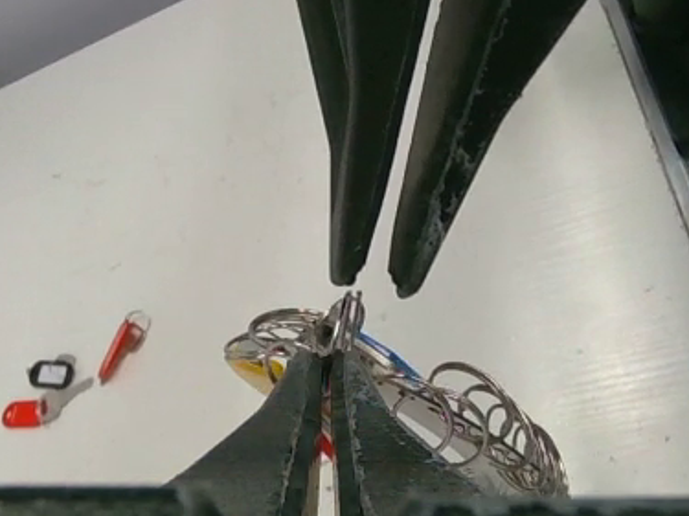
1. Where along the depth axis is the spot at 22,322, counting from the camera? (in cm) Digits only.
61.5
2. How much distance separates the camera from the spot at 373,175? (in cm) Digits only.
12.7
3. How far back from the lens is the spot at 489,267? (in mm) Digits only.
451
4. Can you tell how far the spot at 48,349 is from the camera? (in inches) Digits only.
23.1
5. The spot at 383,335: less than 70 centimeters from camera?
Yes.
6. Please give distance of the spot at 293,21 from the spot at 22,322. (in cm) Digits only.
35.3
